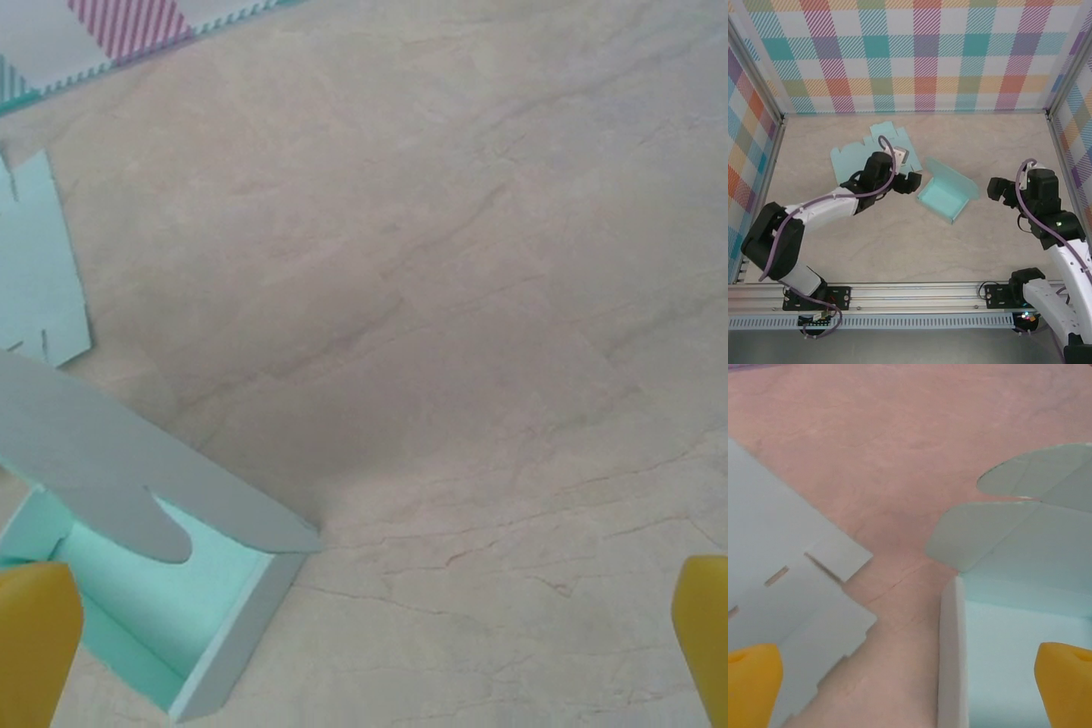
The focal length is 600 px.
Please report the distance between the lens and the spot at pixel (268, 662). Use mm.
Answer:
298mm
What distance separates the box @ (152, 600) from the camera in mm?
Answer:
328mm
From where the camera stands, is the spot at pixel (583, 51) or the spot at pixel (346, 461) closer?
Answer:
The spot at pixel (346, 461)
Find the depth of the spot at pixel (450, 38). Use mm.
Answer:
430mm
